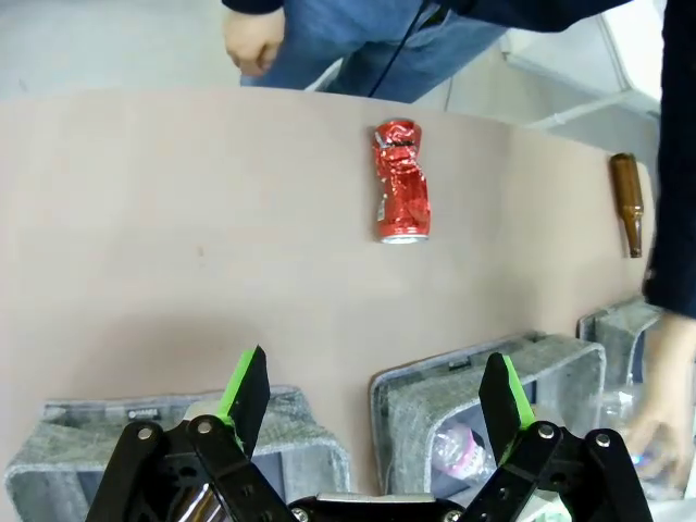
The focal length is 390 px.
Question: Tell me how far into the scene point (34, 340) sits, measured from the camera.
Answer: 28.6 centimetres

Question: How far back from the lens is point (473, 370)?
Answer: 40.8 centimetres

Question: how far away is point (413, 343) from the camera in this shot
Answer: 43.6 centimetres

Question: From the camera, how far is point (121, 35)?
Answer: 94.8 centimetres

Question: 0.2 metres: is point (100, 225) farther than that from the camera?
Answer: Yes

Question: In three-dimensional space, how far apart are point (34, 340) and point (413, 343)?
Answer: 40.2 centimetres

